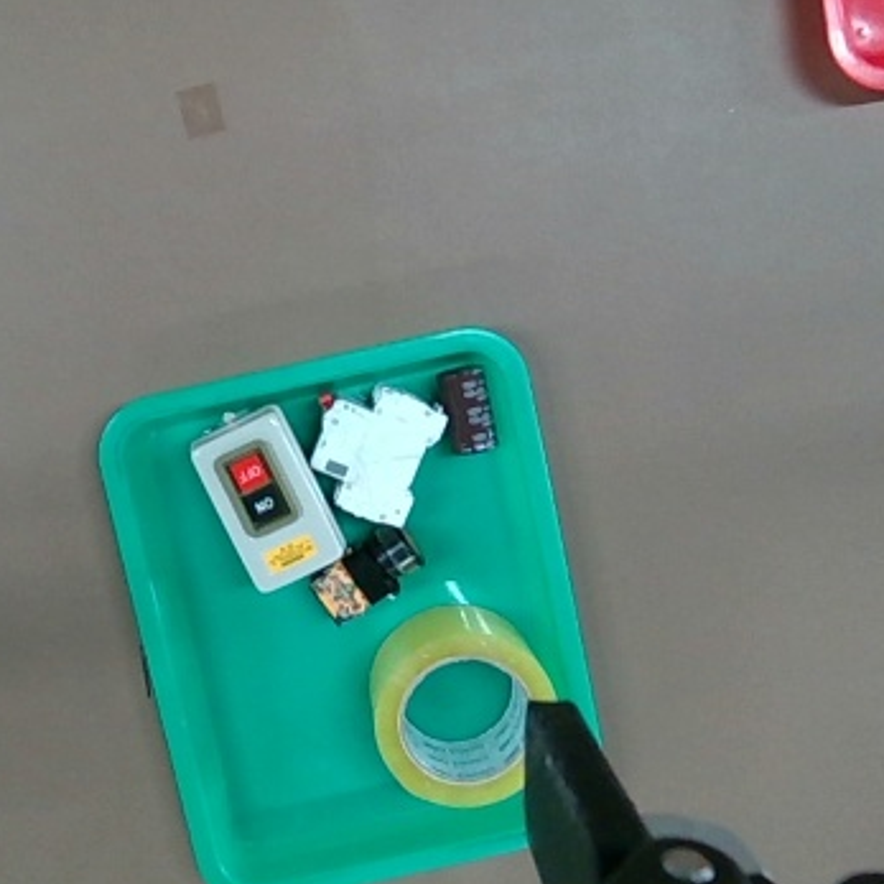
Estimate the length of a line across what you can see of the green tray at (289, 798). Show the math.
Physical size ~ 26.5 cm
Opposite edges: (149, 664), (570, 570)
Size in pixels = sqrt((570 - 149)**2 + (664 - 570)**2) = 431 px
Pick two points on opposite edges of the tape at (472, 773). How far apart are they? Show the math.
Physical size ~ 11.7 cm
Opposite edges: (421, 795), (489, 611)
Size in pixels = sqrt((489 - 421)**2 + (795 - 611)**2) = 196 px
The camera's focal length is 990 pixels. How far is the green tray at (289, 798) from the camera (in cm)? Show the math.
Distance = focal length * physical size / size in pixels = 990 * 26.5 / 431 = 60.9 cm
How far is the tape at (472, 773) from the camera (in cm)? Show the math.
Distance = focal length * physical size / size in pixels = 990 * 11.7 / 196 = 59.1 cm
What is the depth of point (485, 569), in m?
0.627
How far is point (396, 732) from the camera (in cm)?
58.7
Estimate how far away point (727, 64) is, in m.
0.599
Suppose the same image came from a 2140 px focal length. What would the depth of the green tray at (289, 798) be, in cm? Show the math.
Distance = focal length * physical size / size in pixels = 2140 * 26.5 / 431 = 131.6 cm
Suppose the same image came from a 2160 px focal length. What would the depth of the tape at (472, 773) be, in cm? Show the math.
Distance = focal length * physical size / size in pixels = 2160 * 11.7 / 196 = 128.9 cm
